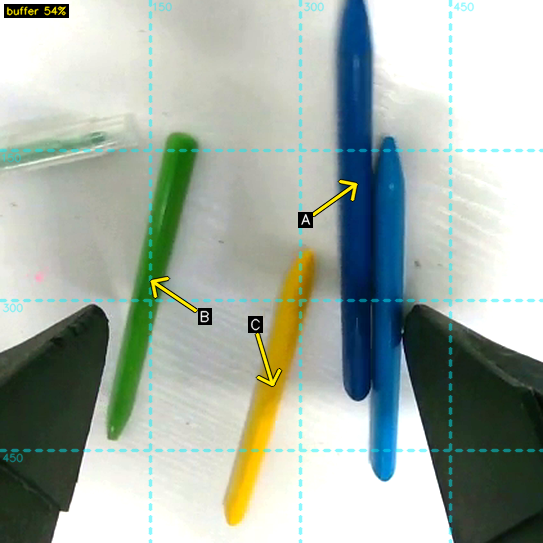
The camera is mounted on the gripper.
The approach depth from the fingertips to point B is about 1 centimeter.
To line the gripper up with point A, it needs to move 3 centimeters to the right.
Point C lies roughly 3 centimeters from the fingertips.
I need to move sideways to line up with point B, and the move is 3 centimeters to the left.
